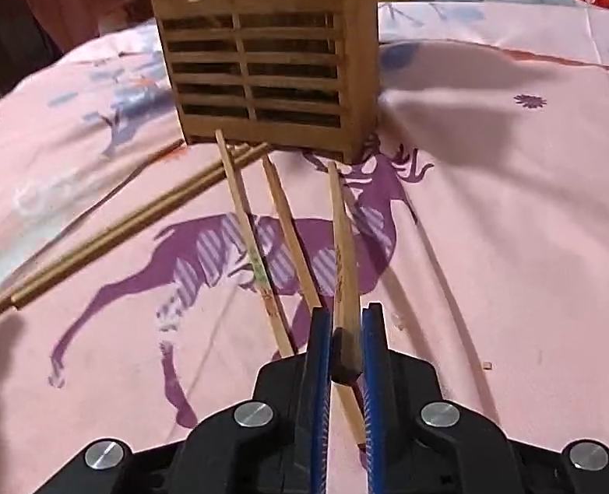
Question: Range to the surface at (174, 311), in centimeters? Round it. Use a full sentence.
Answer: The range from the camera to the surface at (174, 311) is 23 cm.

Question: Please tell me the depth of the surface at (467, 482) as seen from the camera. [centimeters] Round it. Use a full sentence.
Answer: Measured from the camera, the surface at (467, 482) is 6 cm away.

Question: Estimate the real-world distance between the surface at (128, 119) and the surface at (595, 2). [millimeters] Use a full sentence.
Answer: From the surface at (128, 119) to the surface at (595, 2) it is 547 mm.

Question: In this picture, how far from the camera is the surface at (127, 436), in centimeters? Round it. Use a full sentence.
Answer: The surface at (127, 436) has a depth from the camera of 18 cm.

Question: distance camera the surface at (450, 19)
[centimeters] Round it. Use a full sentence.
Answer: From the viewpoint of this photo, the surface at (450, 19) is 47 cm away.

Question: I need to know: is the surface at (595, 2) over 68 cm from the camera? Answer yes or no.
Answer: no

